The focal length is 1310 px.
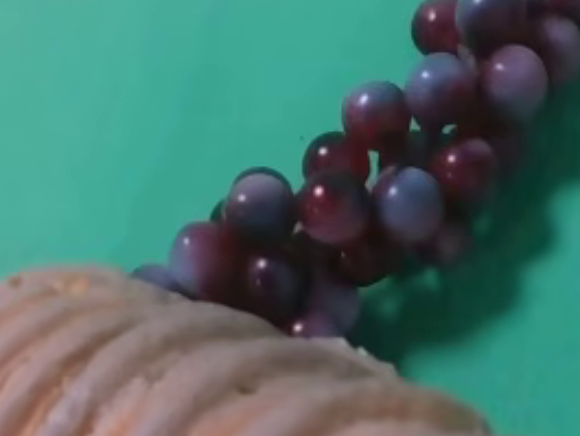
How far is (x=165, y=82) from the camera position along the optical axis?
46.7 cm

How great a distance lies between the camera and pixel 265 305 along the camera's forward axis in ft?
1.178

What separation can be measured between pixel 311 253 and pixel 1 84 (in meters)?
0.195

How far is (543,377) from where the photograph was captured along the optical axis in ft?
1.136

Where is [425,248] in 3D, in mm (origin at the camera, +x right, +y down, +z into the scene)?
(38, 8, 364)

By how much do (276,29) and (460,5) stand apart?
3.74 inches

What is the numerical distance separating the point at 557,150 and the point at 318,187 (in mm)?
74

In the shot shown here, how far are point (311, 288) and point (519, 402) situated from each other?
0.213 ft

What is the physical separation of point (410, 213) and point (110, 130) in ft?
0.514

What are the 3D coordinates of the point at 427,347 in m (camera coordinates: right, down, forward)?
(0.039, 0.036, 0.368)

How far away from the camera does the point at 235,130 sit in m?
0.441

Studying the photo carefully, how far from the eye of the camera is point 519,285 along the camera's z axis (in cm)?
36.3

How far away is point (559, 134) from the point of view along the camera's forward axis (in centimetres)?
37.9

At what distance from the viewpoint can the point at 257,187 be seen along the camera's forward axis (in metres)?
0.361

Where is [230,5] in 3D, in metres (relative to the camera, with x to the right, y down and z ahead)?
(-0.021, -0.074, 0.468)

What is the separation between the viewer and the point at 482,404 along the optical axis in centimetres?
35.2

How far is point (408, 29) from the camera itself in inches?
16.71
